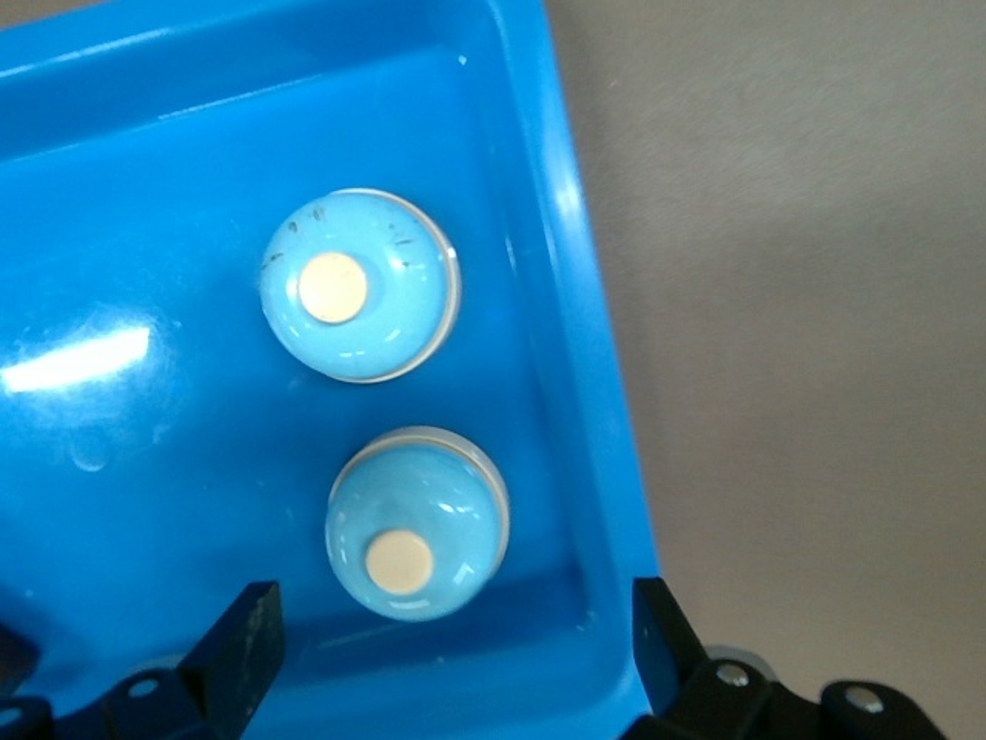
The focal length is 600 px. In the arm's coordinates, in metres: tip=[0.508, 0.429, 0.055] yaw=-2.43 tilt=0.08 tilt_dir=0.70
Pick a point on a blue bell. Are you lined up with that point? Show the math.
Blue bell: at (415, 524)
Where the gripper would land: (467, 554)
Offset right in the image ≈ -0.016 m
Offset up in the image ≈ 0.011 m
Image right, in the arm's axes = (cos(yaw), sin(yaw)) = (cos(-2.43), sin(-2.43)) = (-0.757, -0.653)
Image up, in the arm's axes = (-sin(yaw), cos(yaw)) = (0.653, -0.757)
Move = offset right * image right + offset up * image up = -0.016 * (-0.757, -0.653) + 0.011 * (0.653, -0.757) = (0.019, 0.002) m
Target = tip + move = (0.508, 0.429) + (0.019, 0.002) = (0.527, 0.431) m
Distance to move = sqrt(0.019^2 + 0.002^2) = 0.019 m
Lined up (within 0.02 m)? 0.019 < 0.02, so yes
